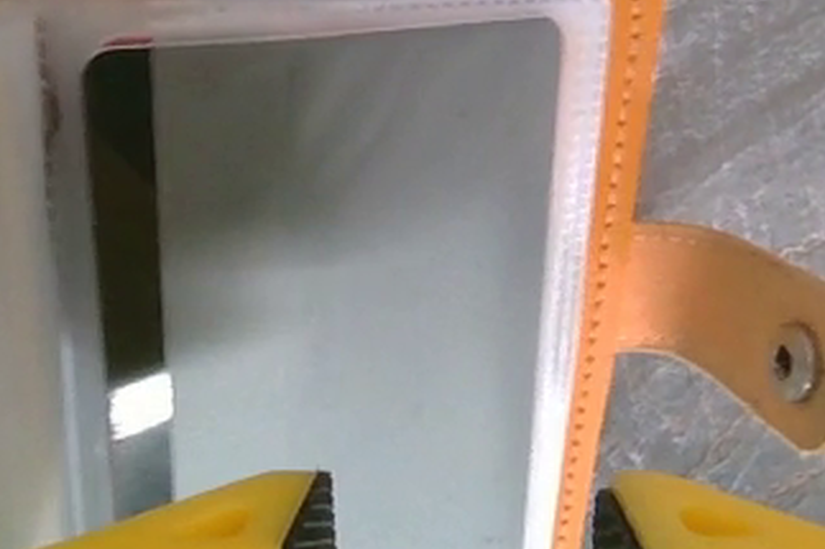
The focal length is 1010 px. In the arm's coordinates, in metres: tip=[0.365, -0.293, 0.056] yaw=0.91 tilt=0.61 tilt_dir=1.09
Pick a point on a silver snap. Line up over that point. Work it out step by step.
Silver snap: pixel (795, 366)
Spot straight below the gripper: (317, 372)
Offset right in the image ≈ 0.057 m
Offset up in the image ≈ -0.009 m
Image right, in the arm's axes = (cos(yaw), sin(yaw)) = (cos(0.91), sin(0.91)) = (0.614, 0.790)
Image up, in the arm's axes = (-sin(yaw), cos(yaw)) = (-0.790, 0.614)
Move = offset right * image right + offset up * image up = 0.057 * (0.614, 0.790) + (-0.009) * (-0.790, 0.614) = (0.042, 0.040) m
Target = tip + move = (0.365, -0.293) + (0.042, 0.040) = (0.407, -0.253) m
Length of the move = sqrt(0.042^2 + 0.040^2) = 0.058 m
Already lined up (within 0.02 m)? 0.058 >= 0.02, so no
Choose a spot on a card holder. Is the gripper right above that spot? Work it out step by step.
Card holder: pixel (407, 264)
Spot straight below the gripper: (317, 372)
Offset right in the image ≈ 0.013 m
Offset up in the image ≈ 0.010 m
Image right, in the arm's axes = (cos(yaw), sin(yaw)) = (cos(0.91), sin(0.91)) = (0.614, 0.790)
Image up, in the arm's axes = (-sin(yaw), cos(yaw)) = (-0.790, 0.614)
Move = offset right * image right + offset up * image up = 0.013 * (0.614, 0.790) + 0.010 * (-0.790, 0.614) = (0.000, 0.016) m
Target = tip + move = (0.365, -0.293) + (0.000, 0.016) = (0.365, -0.277) m
Length of the move = sqrt(0.000^2 + 0.016^2) = 0.016 m
Lined up (within 0.02 m)? 0.016 < 0.02, so yes
